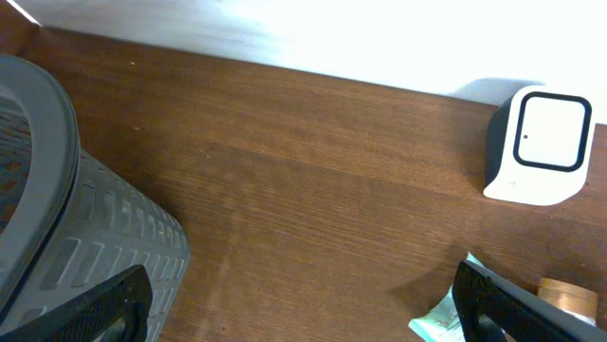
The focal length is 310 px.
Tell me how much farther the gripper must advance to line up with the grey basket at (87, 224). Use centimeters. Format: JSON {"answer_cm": 8}
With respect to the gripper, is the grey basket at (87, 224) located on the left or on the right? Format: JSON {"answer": "left"}
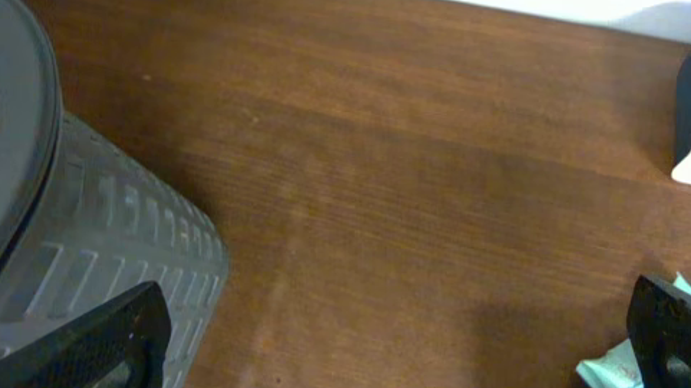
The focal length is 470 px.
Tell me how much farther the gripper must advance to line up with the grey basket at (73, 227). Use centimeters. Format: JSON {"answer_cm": 8}
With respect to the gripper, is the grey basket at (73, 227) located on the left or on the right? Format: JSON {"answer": "left"}
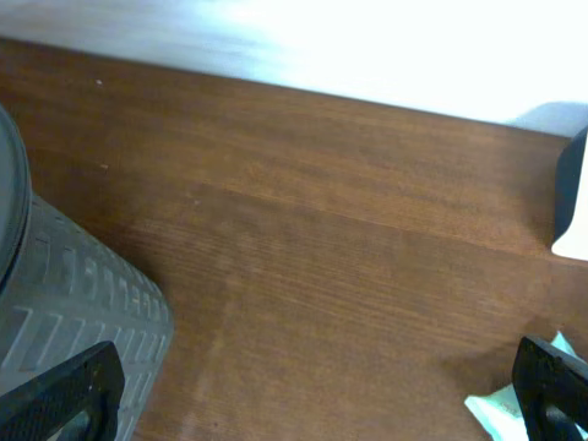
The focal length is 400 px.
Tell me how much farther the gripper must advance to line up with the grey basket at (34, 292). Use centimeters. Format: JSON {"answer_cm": 8}
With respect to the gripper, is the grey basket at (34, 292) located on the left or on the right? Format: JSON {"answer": "left"}
